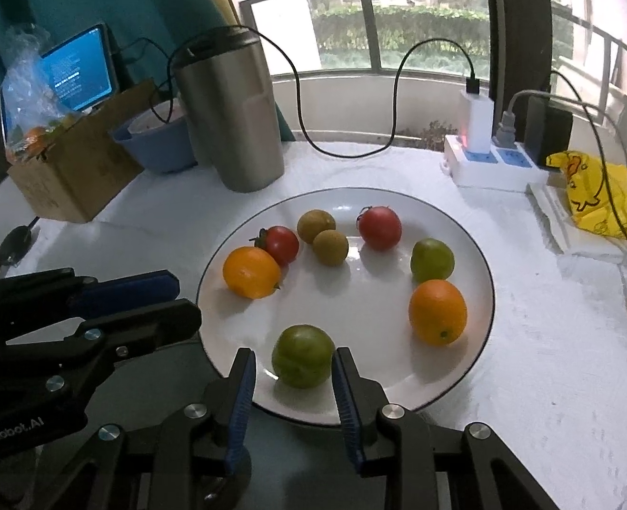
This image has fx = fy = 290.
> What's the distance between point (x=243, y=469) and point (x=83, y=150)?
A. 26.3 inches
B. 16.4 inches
B.
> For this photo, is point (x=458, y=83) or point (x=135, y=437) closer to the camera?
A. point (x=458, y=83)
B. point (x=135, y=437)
B.
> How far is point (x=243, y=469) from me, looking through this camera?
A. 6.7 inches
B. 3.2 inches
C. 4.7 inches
C.
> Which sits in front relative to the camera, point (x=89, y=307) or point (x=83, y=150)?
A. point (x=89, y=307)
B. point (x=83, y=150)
A.
